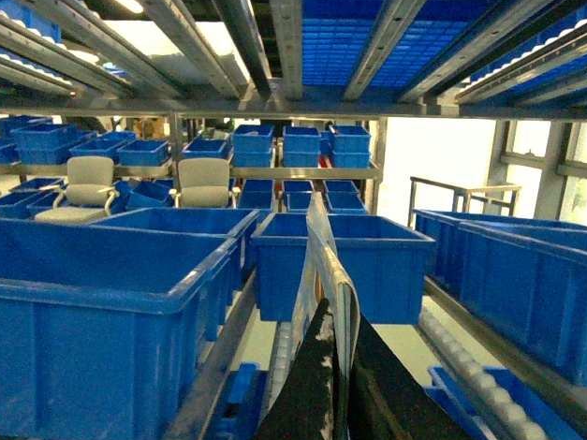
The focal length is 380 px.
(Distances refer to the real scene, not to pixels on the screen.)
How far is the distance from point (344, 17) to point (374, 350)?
22.43 inches

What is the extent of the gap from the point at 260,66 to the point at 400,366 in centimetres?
80.0

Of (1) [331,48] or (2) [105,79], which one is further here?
(2) [105,79]

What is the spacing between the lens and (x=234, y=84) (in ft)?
2.83

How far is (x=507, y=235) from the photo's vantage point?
64.3 cm

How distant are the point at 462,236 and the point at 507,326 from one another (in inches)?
9.30

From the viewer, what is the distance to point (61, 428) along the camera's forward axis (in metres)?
0.38

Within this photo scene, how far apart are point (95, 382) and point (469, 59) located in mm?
726

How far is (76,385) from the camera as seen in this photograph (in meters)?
0.37

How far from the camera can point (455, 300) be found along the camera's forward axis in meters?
0.80

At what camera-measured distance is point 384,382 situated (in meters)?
0.07

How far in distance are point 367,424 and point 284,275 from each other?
673 millimetres

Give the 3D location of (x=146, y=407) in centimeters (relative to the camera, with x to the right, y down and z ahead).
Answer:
(-14.7, 18.8, 37.3)

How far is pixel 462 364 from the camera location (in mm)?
603

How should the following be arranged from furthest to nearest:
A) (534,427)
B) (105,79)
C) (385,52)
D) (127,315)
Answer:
(105,79) > (385,52) > (534,427) > (127,315)

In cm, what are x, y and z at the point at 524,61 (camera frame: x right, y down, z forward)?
(43.4, -29.9, 70.2)

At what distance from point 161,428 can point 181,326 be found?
0.354 ft

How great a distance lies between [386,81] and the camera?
883mm

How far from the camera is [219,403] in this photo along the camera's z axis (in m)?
0.45

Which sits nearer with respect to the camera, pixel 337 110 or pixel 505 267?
pixel 505 267

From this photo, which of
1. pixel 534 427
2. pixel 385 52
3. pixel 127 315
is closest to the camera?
pixel 127 315

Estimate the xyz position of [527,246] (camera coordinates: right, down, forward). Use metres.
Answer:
(0.365, 0.042, 0.579)

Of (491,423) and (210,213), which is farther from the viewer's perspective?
(210,213)
